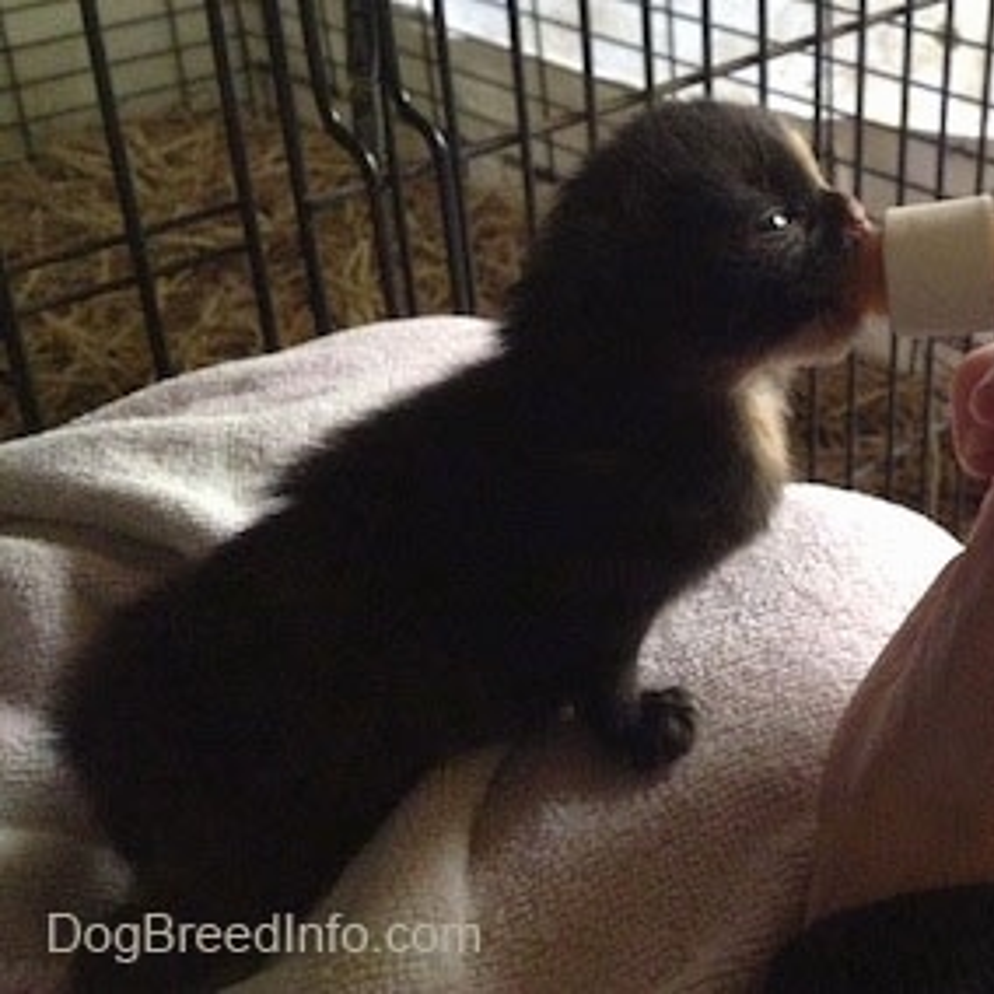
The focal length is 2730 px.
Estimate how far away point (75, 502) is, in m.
0.613
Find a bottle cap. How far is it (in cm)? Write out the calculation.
Location: (943, 267)
Edge pixels: (943, 201), (943, 334)
Apparent size = 334 − 201 = 133 px
True size ≈ 2.3 cm
Distance = focal length × true size / apparent size = 2730 × 2.3 / 133 = 47.2 cm
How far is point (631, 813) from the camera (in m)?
0.542
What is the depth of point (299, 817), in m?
0.535
